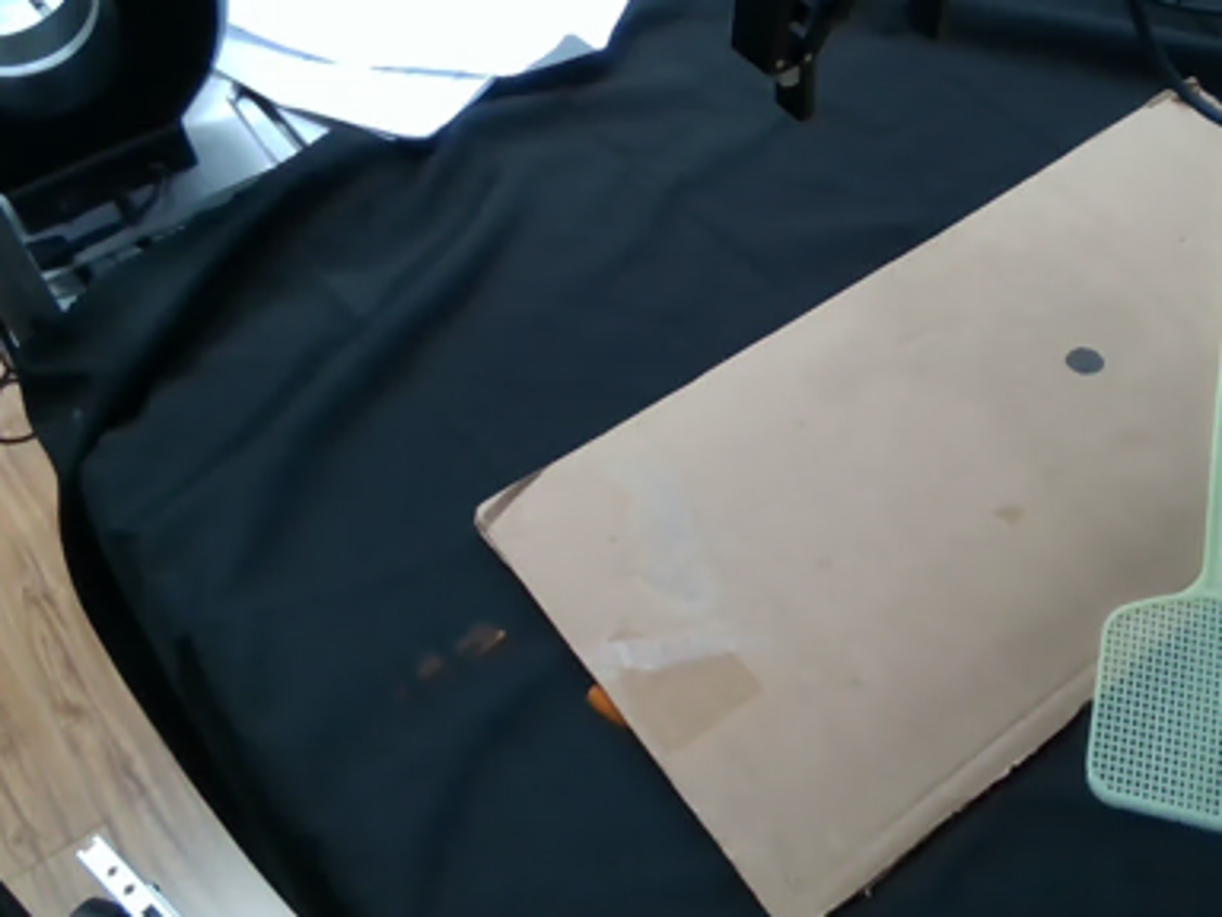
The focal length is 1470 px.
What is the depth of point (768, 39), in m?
0.665
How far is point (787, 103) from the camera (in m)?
0.714
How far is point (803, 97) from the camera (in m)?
0.713
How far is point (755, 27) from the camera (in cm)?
68.5
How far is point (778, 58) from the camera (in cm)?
67.7
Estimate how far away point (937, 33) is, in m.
0.756
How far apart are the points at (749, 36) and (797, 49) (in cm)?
2.3
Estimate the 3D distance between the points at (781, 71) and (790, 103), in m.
0.017
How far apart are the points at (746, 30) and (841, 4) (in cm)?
4.6
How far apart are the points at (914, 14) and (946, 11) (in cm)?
2.1
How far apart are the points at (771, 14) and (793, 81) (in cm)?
5.5
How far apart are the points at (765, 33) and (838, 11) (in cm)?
3.8
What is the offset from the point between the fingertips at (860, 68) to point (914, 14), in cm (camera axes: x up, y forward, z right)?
3.1, 1.3, 2.8
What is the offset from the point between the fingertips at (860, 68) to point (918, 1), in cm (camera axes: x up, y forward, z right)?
3.5, 0.6, 3.0
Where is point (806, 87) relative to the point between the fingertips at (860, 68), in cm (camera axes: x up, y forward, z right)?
-1.7, -4.1, -2.7
